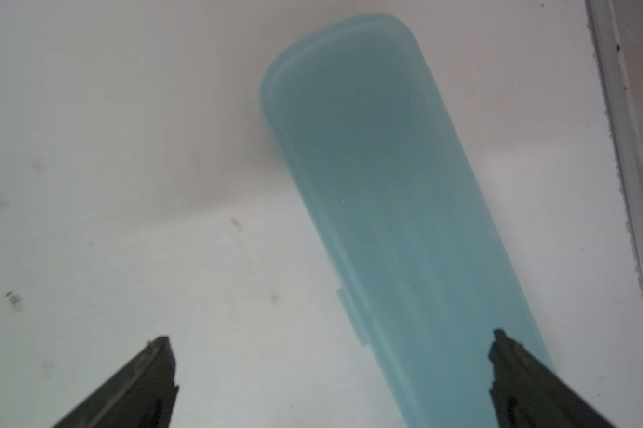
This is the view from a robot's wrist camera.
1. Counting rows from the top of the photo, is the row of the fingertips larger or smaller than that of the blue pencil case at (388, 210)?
The row number is larger for the fingertips.
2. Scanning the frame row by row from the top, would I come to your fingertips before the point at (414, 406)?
Yes.
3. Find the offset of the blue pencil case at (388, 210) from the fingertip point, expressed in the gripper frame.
1.0 inches right, 0.1 inches up and 2.8 inches forward from the fingertips.
